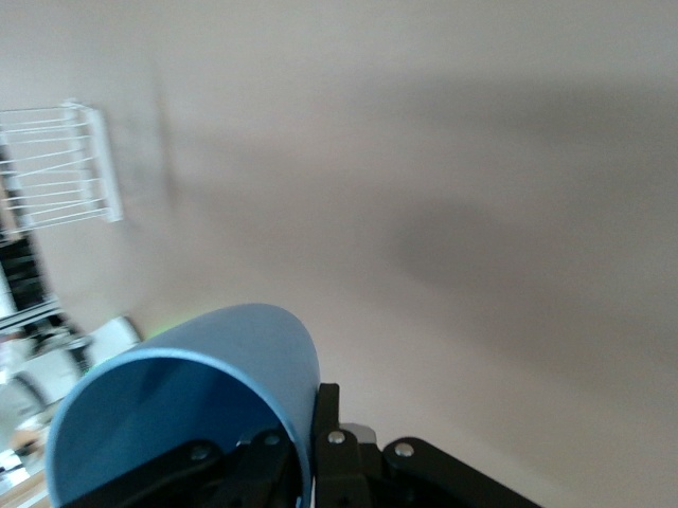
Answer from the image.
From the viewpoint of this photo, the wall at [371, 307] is 19.1 inches away.
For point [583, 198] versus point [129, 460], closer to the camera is point [129, 460].
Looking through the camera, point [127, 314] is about 42.2 inches away.
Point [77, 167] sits 36.8 inches from the camera.
